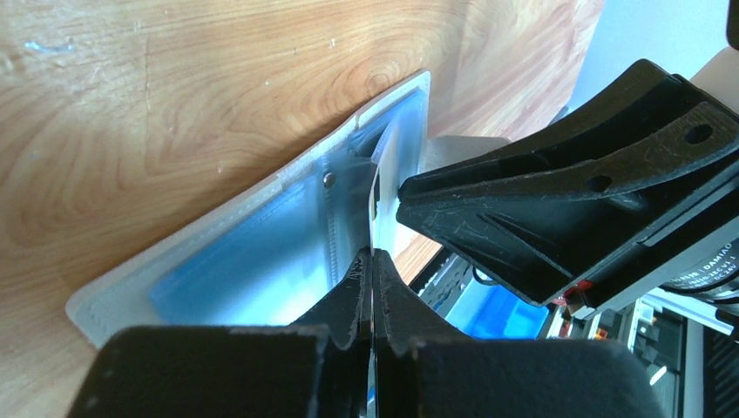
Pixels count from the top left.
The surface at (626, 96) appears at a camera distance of 15.5 cm.
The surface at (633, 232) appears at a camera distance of 14.1 cm.
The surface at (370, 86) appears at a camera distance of 14.6 cm.
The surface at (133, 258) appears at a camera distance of 9.2 cm.
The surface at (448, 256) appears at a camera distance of 36.6 cm.
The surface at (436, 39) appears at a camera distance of 17.4 cm.
